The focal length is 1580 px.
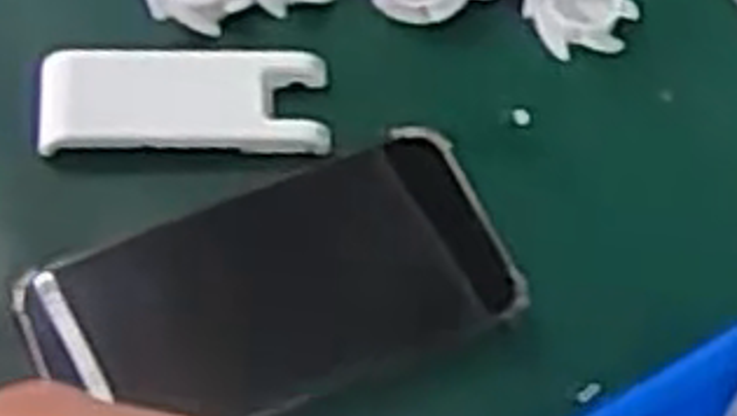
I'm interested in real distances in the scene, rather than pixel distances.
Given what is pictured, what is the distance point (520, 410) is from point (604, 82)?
14.2 cm

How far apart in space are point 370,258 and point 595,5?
0.145 m

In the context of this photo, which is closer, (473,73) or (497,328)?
(497,328)

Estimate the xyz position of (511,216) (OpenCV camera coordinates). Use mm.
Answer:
(53, 3, 589)

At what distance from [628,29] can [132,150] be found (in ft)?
0.649

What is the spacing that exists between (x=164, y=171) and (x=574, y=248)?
15.3cm

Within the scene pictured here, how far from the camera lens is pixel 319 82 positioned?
601 millimetres

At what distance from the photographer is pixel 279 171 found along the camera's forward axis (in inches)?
22.86

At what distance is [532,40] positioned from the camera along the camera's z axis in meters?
0.621

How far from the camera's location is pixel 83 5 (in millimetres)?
612

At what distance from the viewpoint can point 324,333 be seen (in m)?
0.550

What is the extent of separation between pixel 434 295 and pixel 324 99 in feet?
0.305

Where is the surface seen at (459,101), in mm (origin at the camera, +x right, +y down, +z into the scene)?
(35, -40, 602)

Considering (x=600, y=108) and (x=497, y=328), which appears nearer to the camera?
(x=497, y=328)

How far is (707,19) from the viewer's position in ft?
2.073

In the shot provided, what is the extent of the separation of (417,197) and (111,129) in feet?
0.375

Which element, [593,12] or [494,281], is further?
[593,12]

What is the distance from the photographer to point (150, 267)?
557 millimetres

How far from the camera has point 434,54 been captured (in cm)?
61.2

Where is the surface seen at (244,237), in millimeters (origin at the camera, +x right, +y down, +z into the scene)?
(-44, 10, 564)

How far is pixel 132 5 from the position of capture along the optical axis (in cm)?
61.1
